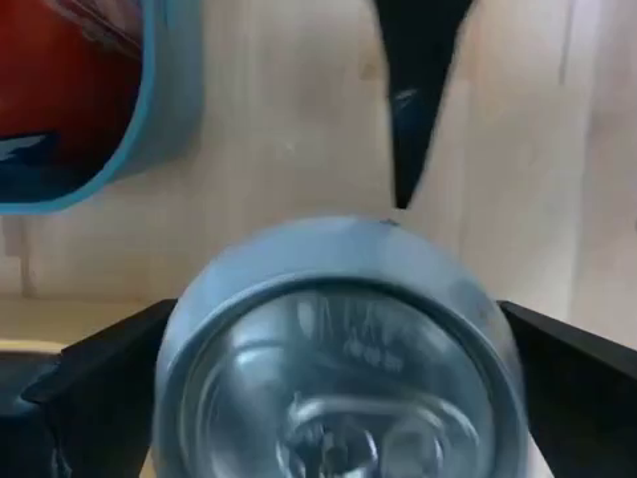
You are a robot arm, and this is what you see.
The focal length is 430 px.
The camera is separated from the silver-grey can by 75 mm.
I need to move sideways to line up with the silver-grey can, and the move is 3 mm to the left.
